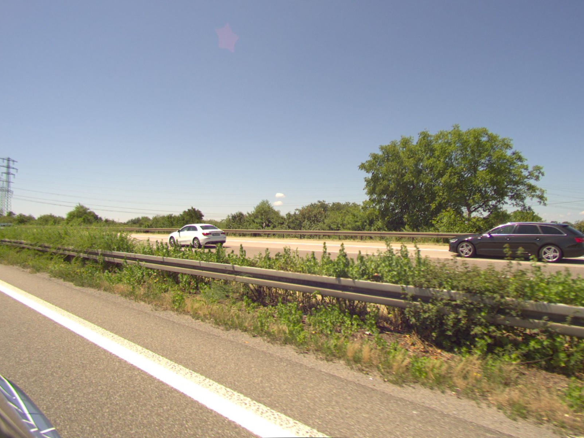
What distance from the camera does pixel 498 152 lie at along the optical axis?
22890 mm

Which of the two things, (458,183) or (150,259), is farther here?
(458,183)

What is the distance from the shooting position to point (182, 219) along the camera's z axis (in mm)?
47806

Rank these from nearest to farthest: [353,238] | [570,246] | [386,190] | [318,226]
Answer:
1. [570,246]
2. [386,190]
3. [353,238]
4. [318,226]

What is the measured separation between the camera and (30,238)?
52.1 ft

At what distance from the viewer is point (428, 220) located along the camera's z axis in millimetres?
25877

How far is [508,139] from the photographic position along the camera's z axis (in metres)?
23.1

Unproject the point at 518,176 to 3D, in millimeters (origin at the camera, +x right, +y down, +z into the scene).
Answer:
(14828, -2713, 23178)

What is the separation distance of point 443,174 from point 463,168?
1.90 metres

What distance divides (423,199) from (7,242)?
84.8 feet

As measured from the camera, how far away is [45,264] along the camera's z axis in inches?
499

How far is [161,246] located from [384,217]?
883 inches

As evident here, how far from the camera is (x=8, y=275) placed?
11.0 metres

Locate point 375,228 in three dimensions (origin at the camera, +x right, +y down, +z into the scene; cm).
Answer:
(661, 74, 2845)

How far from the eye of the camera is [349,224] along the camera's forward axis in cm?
3085

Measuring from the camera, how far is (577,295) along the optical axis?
3.35 m

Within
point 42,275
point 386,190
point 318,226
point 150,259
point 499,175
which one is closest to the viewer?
point 150,259

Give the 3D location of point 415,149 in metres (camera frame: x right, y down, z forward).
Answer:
(9.18, -5.00, 26.67)

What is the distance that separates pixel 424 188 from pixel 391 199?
2.73 metres

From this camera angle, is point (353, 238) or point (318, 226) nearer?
point (353, 238)

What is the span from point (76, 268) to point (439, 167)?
21.9 m

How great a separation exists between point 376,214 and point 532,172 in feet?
36.0
